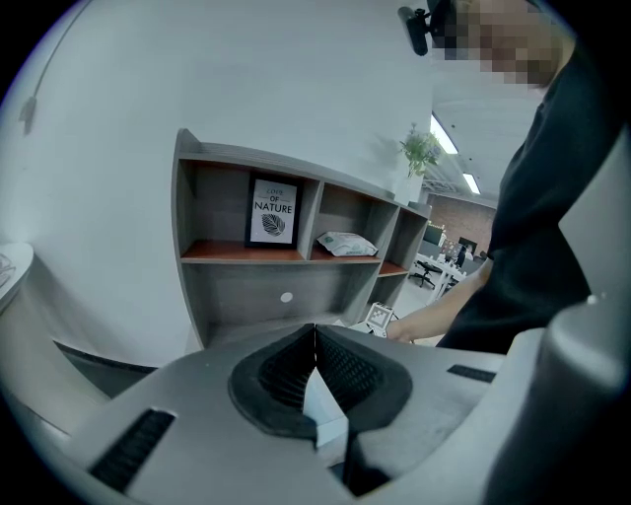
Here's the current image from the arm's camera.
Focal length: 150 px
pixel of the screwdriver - Not visible
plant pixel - column 420, row 153
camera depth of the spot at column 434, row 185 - 3.731 m
